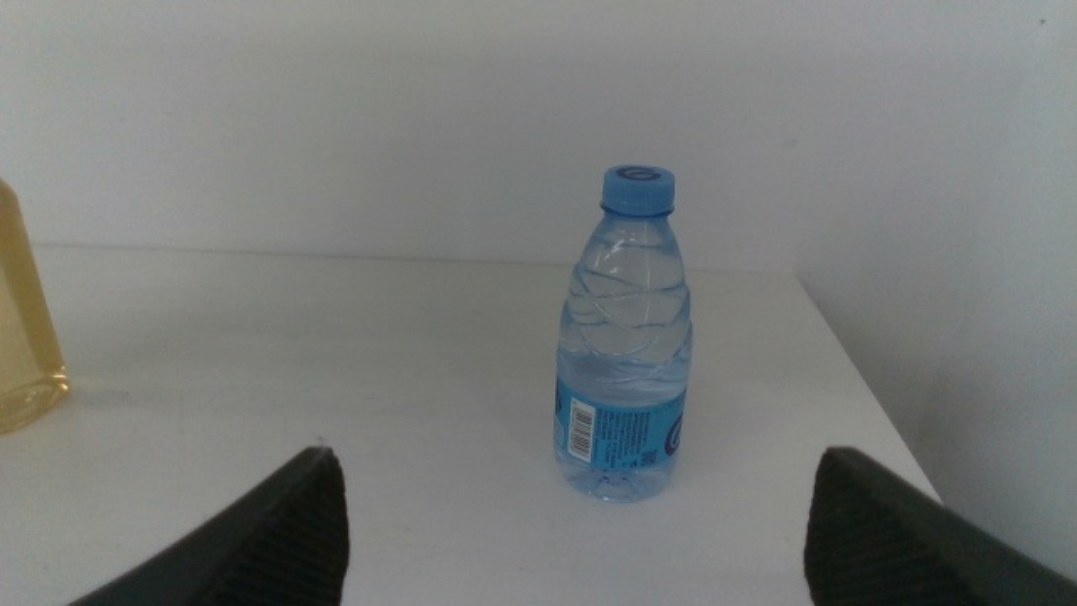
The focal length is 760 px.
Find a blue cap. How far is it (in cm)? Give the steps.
Position in the image: (636, 186)
Edges: (603, 187), (673, 194)
Size in pixels = √((673 - 603)² + (194 - 187)²) = 70 px
True size ≈ 3.1 cm
Distance from the camera = focal length · true size / size in pixels = 760 · 3.1 / 70 = 33.7 cm
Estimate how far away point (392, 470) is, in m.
0.40
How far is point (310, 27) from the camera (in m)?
0.56
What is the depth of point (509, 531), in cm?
36.0
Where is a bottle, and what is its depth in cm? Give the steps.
Position in the image: (626, 312)
Edges: (618, 501), (632, 168)
Size in pixels = √((632 - 618)² + (501 - 168)²) = 333 px
True size ≈ 16.3 cm
Distance from the camera = focal length · true size / size in pixels = 760 · 16.3 / 333 = 37.2 cm
